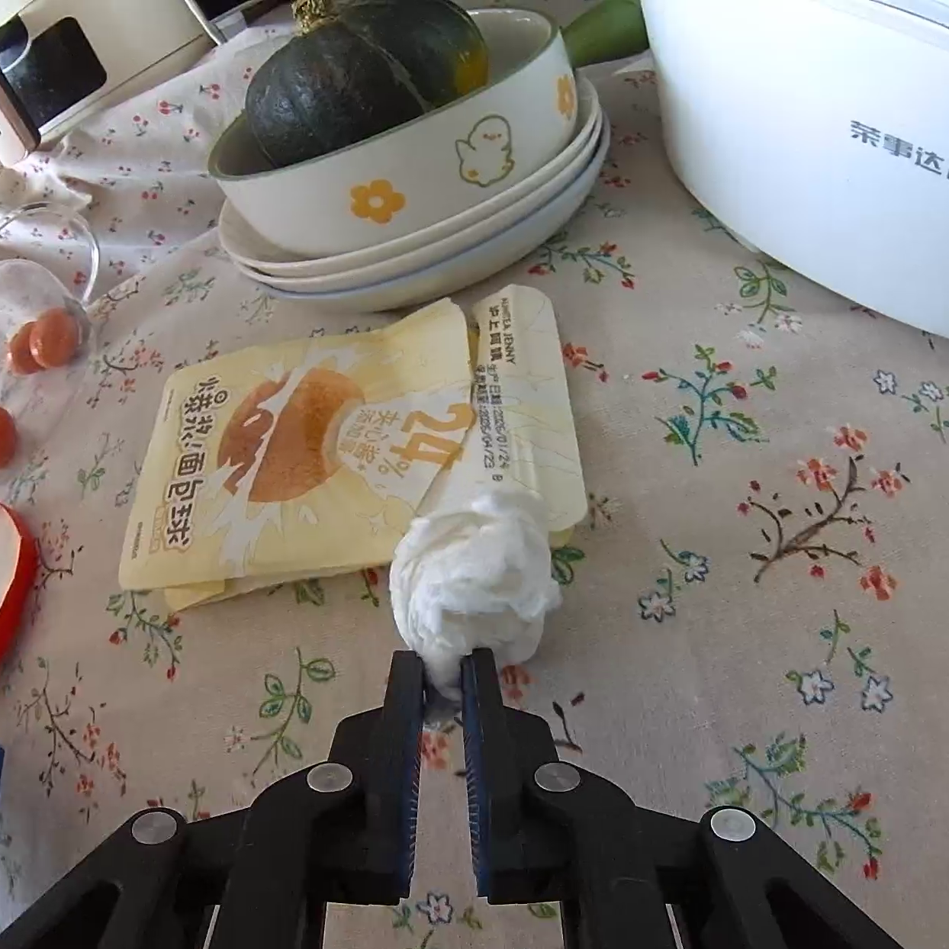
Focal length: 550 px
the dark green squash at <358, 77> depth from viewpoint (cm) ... 14.3
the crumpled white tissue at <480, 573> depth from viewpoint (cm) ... 11.3
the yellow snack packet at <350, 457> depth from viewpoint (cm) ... 15.8
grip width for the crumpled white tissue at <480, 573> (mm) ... 37
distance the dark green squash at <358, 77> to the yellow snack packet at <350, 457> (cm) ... 13.5
